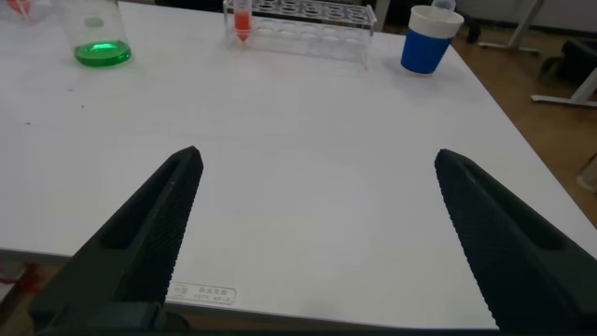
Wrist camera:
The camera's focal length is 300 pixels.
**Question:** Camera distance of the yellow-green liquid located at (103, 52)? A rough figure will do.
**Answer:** Roughly 41 centimetres.

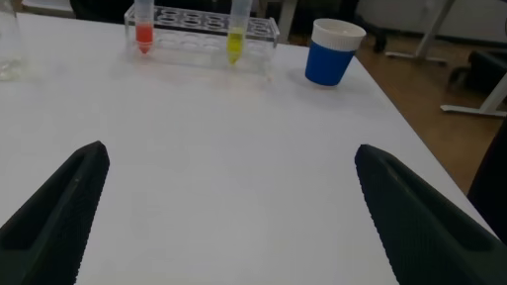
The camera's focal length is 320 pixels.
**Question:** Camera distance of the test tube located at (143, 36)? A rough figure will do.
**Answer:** Roughly 51 centimetres.

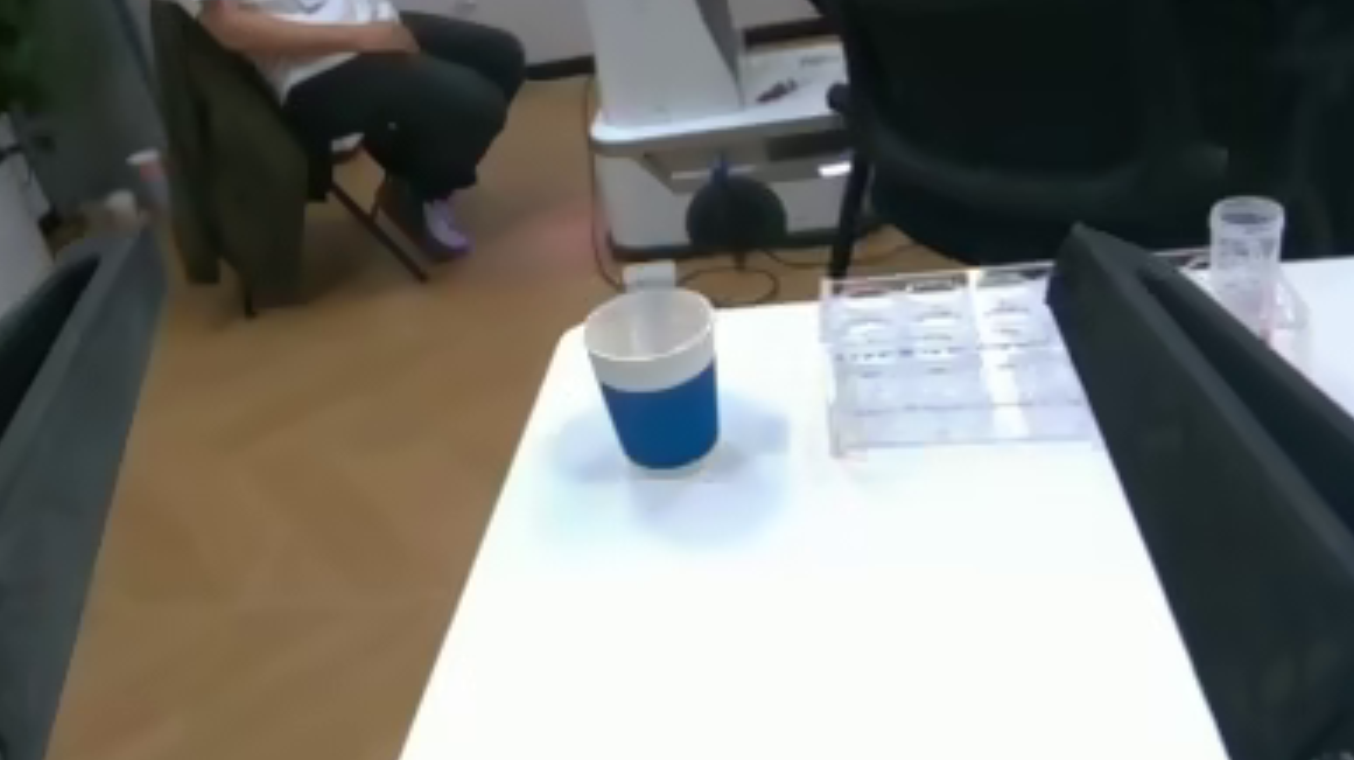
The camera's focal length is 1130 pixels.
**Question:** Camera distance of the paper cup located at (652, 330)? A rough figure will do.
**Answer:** Roughly 67 centimetres.

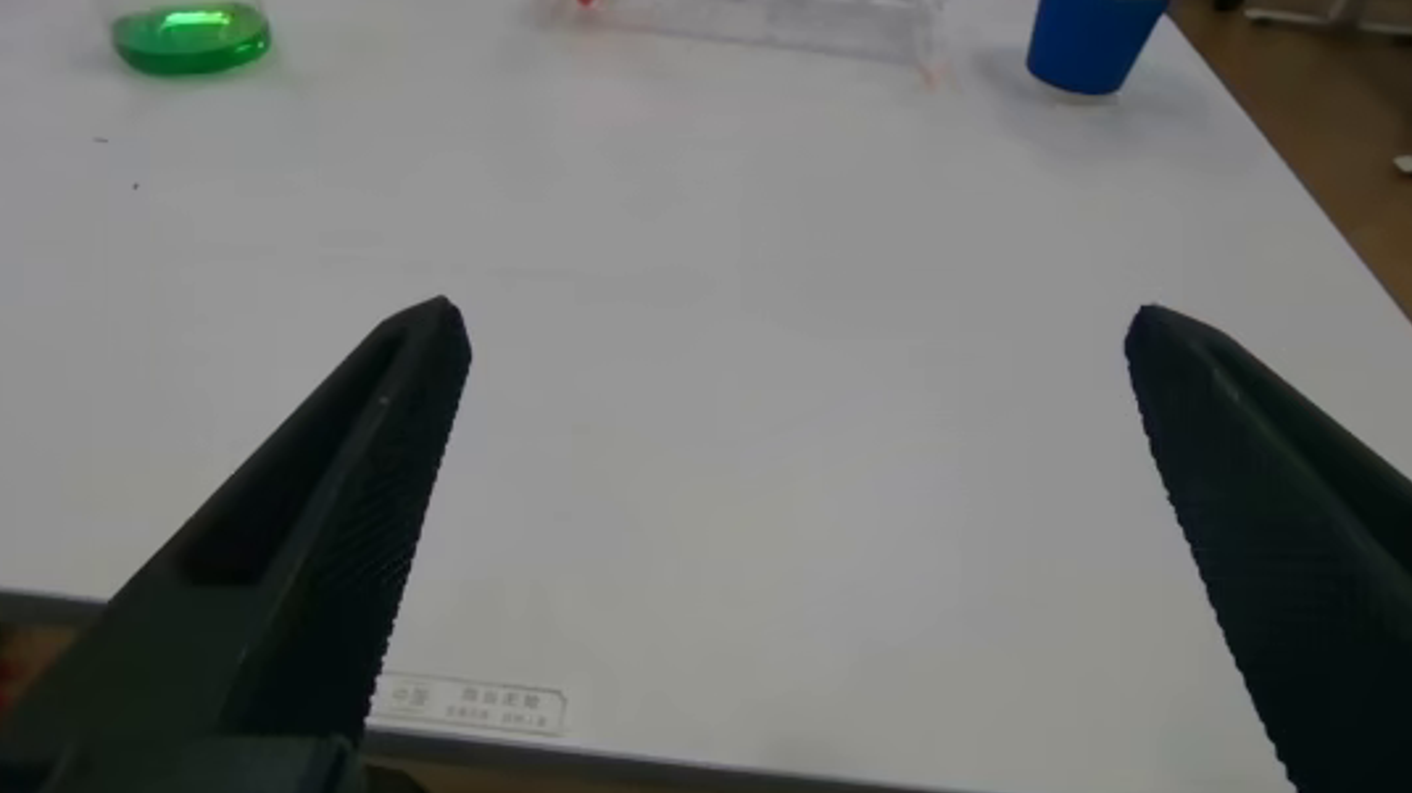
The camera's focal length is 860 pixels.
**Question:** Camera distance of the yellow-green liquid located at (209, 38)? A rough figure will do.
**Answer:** Roughly 42 centimetres.

